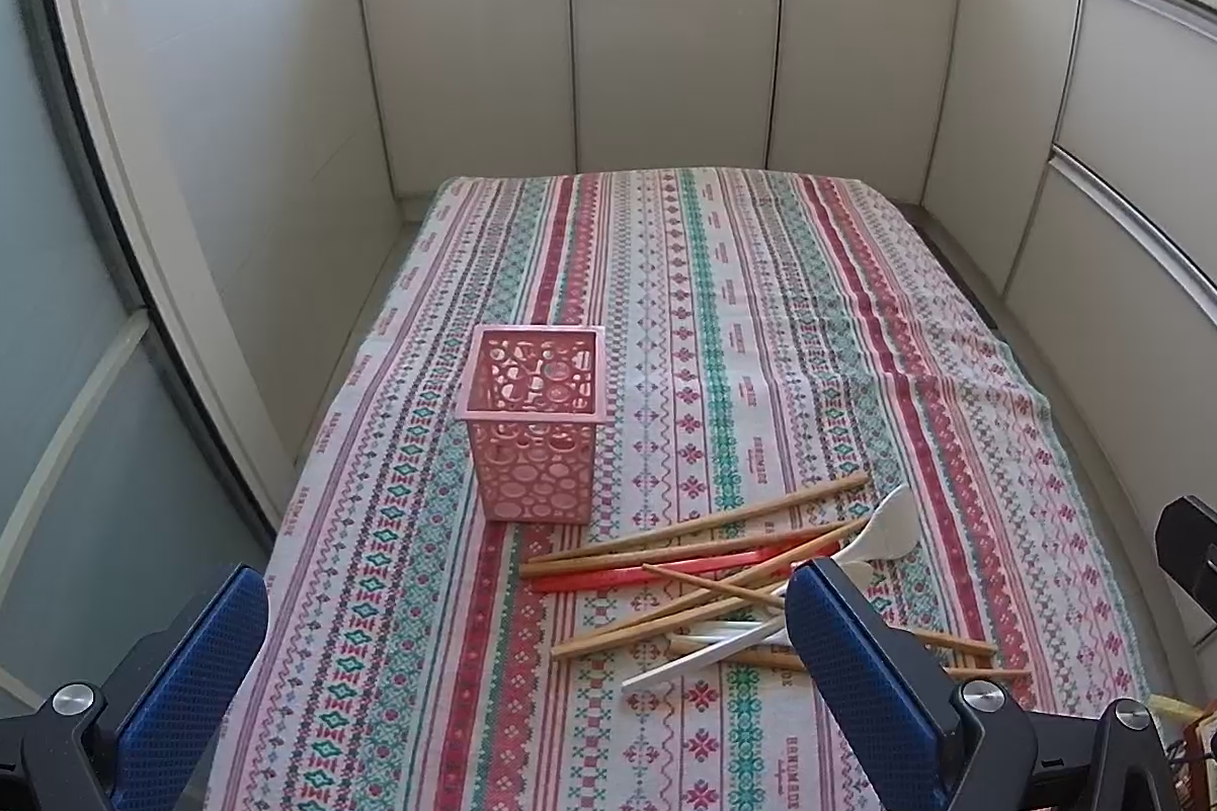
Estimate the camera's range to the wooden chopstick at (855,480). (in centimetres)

Roughly 38.9 cm.

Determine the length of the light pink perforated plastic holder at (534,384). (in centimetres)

It's 11.9 cm long.

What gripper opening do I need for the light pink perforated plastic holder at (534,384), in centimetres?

6.6 cm

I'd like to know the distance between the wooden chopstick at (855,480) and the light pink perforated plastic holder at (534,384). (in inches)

Somewhere around 9.2 in.

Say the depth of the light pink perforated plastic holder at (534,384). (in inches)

About 15.6 in.

